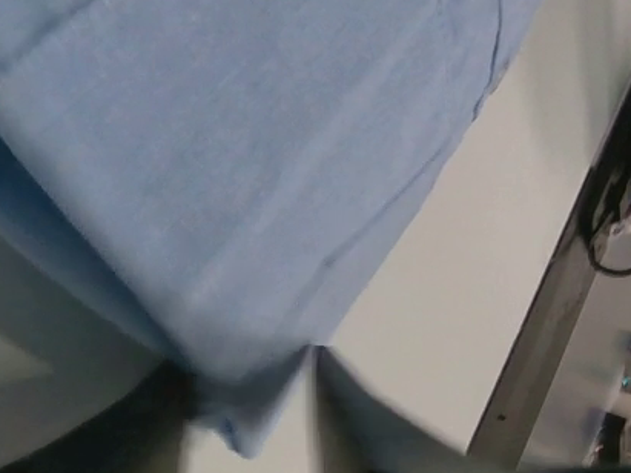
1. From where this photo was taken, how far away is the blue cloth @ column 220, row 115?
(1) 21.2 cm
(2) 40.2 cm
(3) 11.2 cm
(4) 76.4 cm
3
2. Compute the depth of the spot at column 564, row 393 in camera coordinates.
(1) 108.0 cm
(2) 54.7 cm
2
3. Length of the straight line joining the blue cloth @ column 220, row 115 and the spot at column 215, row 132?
0.3 cm
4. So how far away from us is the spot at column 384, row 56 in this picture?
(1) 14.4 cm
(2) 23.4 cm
1
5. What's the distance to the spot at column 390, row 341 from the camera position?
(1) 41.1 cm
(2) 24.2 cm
2
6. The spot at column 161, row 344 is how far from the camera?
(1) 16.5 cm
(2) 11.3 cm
2
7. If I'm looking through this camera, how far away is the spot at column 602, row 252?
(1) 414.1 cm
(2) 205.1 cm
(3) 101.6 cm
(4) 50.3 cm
4
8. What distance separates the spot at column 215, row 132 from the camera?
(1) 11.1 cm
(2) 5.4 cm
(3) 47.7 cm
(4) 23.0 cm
1
